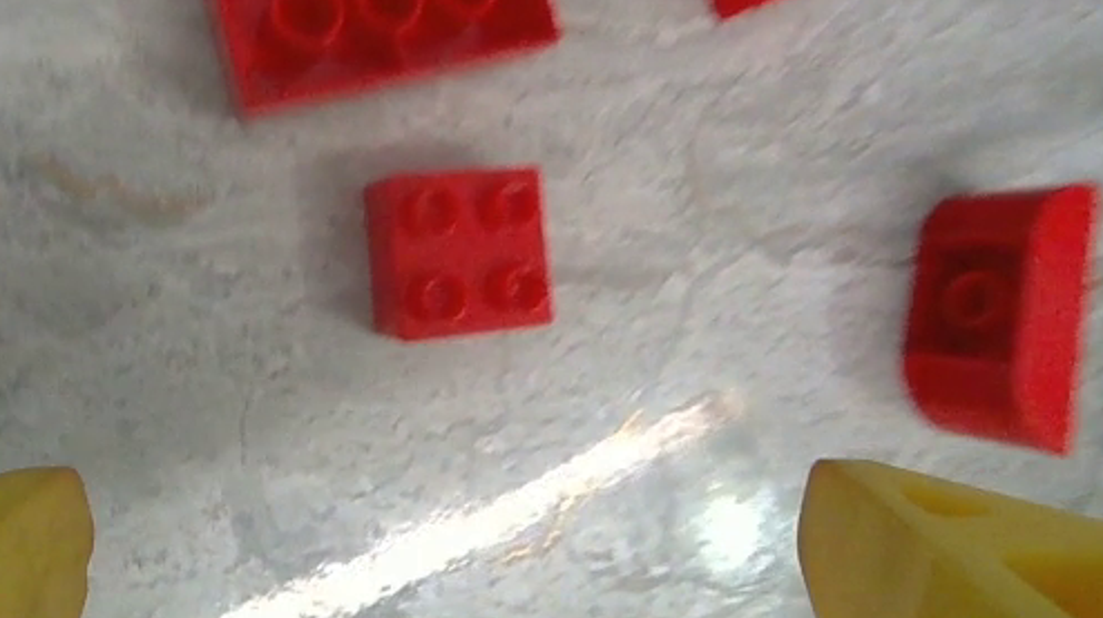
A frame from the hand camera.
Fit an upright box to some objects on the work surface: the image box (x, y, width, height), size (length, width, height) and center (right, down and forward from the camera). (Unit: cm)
red toy brick: [364, 167, 190, 174], [3.3, 3.0, 2.2], [-2.0, -1.1, 17.4] cm

